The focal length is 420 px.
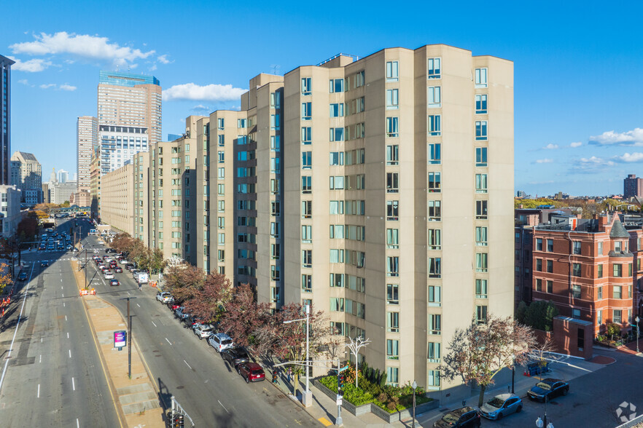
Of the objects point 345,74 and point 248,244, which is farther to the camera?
point 248,244

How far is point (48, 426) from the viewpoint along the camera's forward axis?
3328cm

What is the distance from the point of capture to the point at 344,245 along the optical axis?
4631cm

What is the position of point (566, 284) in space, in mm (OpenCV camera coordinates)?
(35221, 10205, 60219)

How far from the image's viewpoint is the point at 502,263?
42688 mm

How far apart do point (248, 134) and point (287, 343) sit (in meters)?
38.8

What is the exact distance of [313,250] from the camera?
4606 cm

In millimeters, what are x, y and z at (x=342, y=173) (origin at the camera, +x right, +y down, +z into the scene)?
(2291, -4462, 46250)

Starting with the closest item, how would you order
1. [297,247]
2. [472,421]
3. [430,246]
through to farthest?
[472,421] < [430,246] < [297,247]

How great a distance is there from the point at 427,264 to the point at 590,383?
73.7 ft

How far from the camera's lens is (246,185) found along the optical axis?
6775 cm

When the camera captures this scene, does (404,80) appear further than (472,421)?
Yes

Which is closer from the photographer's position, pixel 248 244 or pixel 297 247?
pixel 297 247

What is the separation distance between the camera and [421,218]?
4041cm

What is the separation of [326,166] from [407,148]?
32.2 ft

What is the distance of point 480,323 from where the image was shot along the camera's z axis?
1638 inches

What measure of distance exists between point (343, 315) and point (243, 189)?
3078 cm

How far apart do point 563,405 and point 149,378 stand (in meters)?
40.2

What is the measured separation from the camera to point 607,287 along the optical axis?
5841cm

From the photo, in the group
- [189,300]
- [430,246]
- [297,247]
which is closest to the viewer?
[430,246]

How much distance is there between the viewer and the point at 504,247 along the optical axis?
140 feet

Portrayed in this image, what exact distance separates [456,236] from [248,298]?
85.8ft

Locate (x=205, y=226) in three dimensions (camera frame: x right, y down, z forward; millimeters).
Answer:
(-21868, 2276, 79375)
